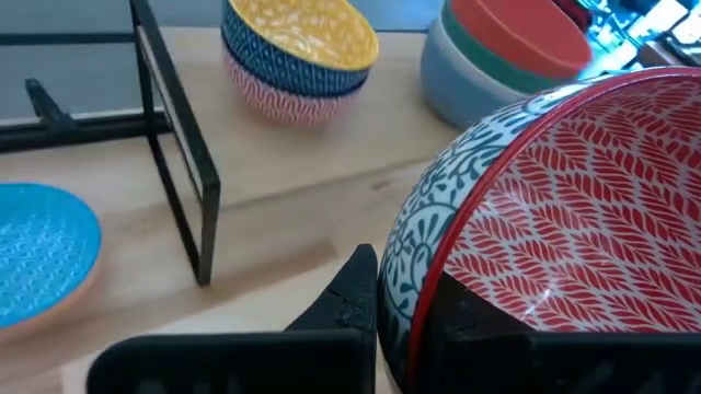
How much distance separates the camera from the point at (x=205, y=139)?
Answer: 27.5 centimetres
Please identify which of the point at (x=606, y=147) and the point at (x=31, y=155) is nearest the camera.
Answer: the point at (x=606, y=147)
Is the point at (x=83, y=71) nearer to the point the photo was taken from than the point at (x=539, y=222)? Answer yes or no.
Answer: no
